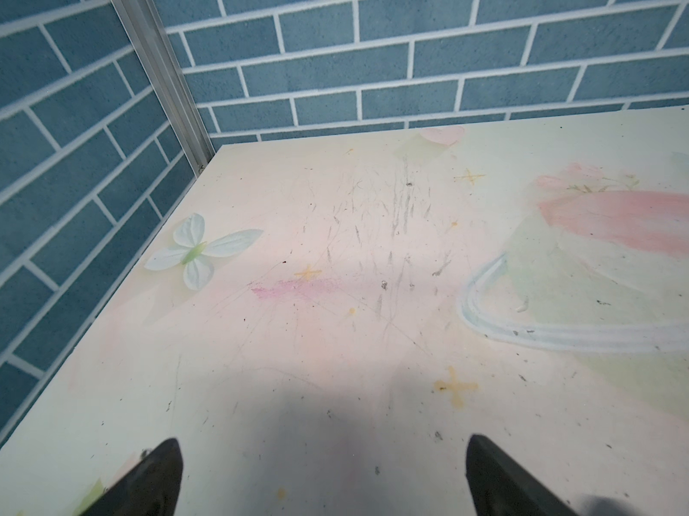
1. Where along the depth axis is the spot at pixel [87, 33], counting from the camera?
12.0in
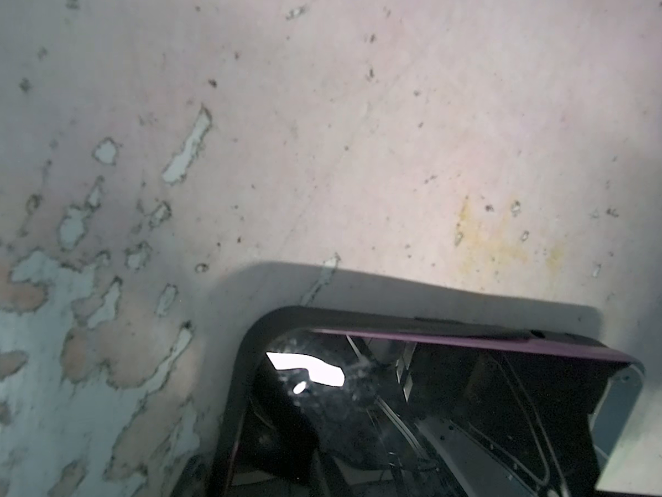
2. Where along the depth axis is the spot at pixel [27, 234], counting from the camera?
2.4in
